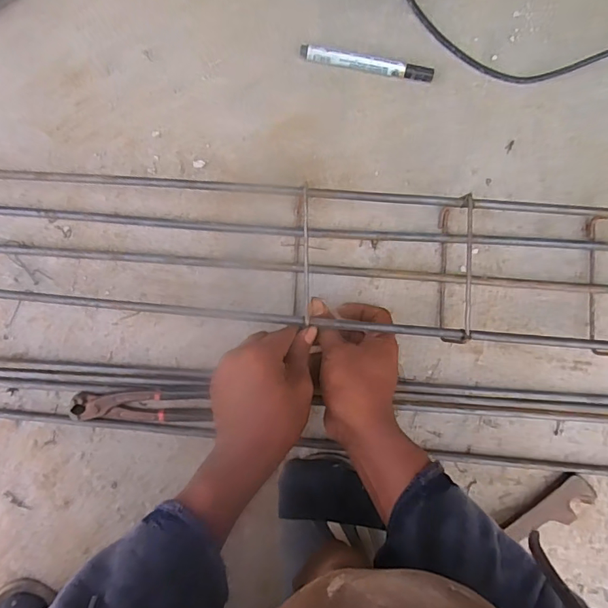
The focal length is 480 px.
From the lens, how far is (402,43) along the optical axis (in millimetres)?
520

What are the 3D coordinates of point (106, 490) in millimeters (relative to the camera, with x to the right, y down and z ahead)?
(-221, 209, 534)

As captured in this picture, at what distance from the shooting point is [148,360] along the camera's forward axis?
0.54m

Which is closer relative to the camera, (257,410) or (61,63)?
(257,410)

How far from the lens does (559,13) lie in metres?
0.52

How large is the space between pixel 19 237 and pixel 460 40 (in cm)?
53.4

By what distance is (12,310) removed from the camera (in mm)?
536

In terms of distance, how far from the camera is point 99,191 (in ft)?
1.73

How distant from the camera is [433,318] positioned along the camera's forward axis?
52.3 cm

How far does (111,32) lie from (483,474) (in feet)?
2.10

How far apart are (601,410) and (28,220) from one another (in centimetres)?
66.8

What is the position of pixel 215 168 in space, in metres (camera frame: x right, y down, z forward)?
(-0.098, -0.150, 0.527)

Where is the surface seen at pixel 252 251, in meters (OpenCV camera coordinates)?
(-0.057, -0.058, 0.523)

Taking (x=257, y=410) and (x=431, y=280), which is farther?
(x=431, y=280)

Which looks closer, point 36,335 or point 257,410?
point 257,410

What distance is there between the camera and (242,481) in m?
0.36

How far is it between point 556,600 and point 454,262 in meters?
0.32

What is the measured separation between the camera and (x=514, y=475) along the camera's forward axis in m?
0.52

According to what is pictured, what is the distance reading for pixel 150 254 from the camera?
0.52 m

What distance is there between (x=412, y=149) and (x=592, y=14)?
0.24m

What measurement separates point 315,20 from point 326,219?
0.724 ft
